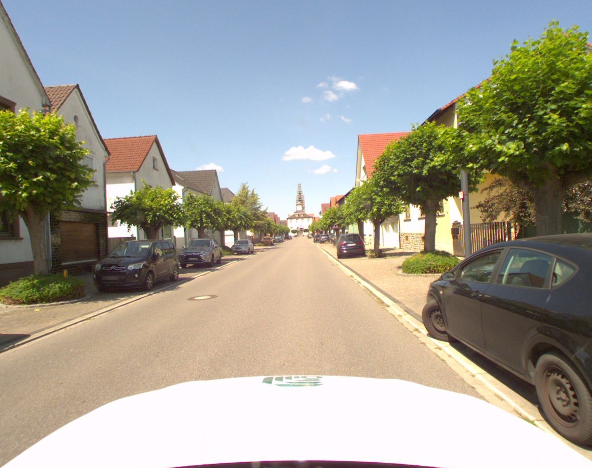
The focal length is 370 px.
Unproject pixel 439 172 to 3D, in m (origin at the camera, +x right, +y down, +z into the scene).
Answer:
(4.57, -1.92, 11.94)

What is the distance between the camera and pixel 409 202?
1381 centimetres

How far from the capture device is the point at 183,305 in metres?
8.67

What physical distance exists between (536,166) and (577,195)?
7.41m

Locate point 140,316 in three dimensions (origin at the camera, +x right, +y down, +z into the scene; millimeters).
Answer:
(-3318, 1722, 7760)

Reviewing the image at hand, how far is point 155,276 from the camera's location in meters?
12.4

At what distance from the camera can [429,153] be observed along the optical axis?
1148cm

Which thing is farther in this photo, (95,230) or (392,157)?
(95,230)

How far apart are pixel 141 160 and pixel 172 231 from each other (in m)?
6.96

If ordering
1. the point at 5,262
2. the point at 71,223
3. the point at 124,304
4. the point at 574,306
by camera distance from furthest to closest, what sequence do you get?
the point at 71,223, the point at 5,262, the point at 124,304, the point at 574,306

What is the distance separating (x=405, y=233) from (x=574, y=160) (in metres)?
21.2

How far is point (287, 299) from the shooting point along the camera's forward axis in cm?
875

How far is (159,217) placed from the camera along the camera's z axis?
54.1 ft

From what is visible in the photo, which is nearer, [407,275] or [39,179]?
[39,179]

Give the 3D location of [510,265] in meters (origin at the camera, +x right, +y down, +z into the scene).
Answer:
(2.14, 0.31, 3.77)

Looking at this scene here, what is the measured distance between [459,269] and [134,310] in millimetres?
6963

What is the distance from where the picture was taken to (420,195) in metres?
12.4

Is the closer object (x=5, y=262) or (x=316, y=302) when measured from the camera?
(x=316, y=302)

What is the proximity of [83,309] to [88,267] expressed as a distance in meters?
10.7

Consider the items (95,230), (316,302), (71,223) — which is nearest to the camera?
(316,302)

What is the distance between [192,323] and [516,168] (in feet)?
19.7

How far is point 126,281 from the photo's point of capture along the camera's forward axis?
1129 centimetres

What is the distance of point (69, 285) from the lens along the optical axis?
9757mm
